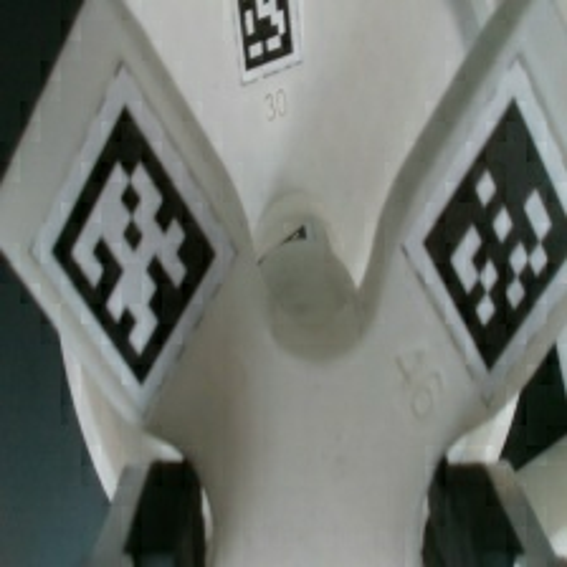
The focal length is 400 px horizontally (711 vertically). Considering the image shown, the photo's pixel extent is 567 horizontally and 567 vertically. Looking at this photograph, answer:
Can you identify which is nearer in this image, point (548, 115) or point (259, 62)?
point (548, 115)

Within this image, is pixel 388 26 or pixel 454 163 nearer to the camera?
pixel 454 163

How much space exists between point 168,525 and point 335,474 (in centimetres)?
3.0

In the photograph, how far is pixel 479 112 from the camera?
0.060 m

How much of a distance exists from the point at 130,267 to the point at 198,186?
0.013 m

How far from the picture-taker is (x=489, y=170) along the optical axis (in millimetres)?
62

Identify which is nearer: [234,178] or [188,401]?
[188,401]

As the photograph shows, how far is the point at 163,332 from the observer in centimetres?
6.6

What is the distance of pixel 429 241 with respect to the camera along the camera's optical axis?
0.064 m

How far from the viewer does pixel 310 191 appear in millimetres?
178

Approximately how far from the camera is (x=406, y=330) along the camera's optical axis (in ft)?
0.224

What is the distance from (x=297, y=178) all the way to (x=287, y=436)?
0.370 ft

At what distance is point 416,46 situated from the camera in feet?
0.554

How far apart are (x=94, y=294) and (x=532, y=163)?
0.227 ft

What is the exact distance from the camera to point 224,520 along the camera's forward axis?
7.4 centimetres

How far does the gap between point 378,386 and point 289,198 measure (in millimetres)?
110

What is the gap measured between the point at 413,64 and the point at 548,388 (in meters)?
0.112

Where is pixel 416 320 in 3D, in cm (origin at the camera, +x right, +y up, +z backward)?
(2.2, -0.4, -6.8)

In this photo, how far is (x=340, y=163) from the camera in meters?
0.176

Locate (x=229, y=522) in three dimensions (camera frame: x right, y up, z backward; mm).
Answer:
(-11, -26, -75)

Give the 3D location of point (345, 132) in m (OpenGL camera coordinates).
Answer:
(0.025, 0.036, -0.174)
